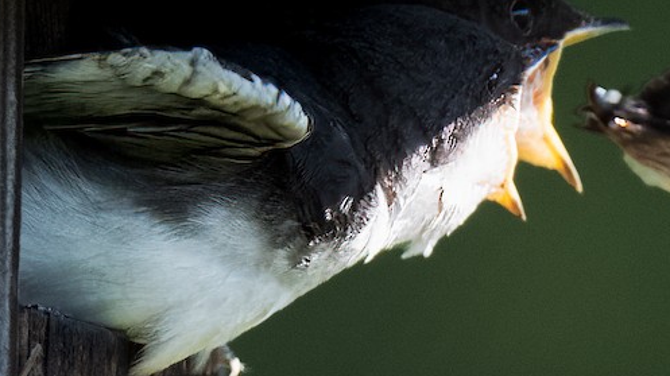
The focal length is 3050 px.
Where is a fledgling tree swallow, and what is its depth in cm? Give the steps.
Location: (281, 140)
Endpoints: (23, 247), (620, 23)
Size in the image = sqrt((620 - 23)**2 + (247 - 23)**2) = 638 px
Physical size ~ 6.6 cm
Distance from the camera = focal length * physical size / size in the image = 3050 * 6.6 / 638 = 31.6 cm
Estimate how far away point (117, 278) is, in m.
0.31
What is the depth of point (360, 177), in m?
0.32
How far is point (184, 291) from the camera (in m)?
0.31
